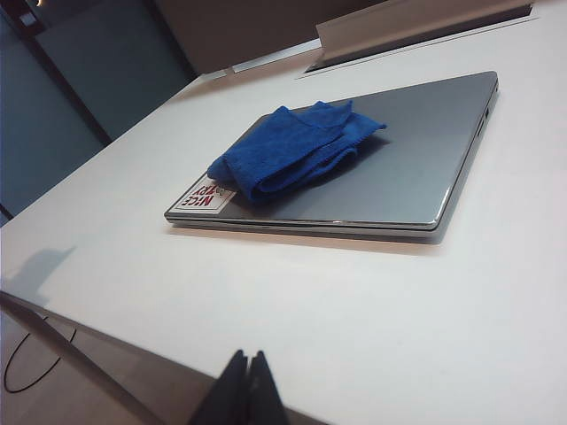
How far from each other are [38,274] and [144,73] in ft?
6.613

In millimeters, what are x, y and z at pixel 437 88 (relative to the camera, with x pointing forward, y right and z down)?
(425, 156, -129)

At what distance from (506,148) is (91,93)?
7.221 feet

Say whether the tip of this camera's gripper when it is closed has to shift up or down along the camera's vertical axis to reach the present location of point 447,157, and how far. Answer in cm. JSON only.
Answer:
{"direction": "up", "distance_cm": 8.0}

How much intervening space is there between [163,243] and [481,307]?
0.338 m

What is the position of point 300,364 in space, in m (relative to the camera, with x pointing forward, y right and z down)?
(0.250, 0.008, 0.095)

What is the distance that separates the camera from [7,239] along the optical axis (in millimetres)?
726

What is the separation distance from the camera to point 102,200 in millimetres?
672

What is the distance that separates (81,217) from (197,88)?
55.8 centimetres

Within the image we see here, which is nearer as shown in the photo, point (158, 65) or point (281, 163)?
point (281, 163)

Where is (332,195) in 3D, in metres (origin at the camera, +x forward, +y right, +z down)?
(0.351, 0.038, -0.014)

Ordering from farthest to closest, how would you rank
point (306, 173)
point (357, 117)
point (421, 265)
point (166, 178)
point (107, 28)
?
point (107, 28) > point (166, 178) > point (357, 117) > point (306, 173) > point (421, 265)

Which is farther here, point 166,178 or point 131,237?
point 166,178

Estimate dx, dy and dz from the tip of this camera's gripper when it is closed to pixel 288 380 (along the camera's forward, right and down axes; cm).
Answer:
(14.9, 0.9, 6.5)

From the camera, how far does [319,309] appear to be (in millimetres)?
279

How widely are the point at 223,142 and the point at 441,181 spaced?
1.364 ft

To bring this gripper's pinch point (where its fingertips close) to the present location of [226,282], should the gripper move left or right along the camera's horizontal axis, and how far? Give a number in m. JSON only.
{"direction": "left", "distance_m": 0.045}

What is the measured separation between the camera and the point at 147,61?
2.306 meters

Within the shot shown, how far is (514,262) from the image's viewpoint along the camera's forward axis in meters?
0.244

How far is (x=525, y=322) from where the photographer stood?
21.2 centimetres

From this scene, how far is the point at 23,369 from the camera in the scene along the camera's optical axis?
63.86 inches

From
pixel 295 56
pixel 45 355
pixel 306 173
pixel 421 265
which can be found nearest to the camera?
pixel 421 265

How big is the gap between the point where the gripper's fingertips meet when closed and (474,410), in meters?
0.145

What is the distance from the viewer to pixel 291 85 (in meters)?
0.735

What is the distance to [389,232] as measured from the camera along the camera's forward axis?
29.5 cm

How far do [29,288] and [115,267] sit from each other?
15.2 cm
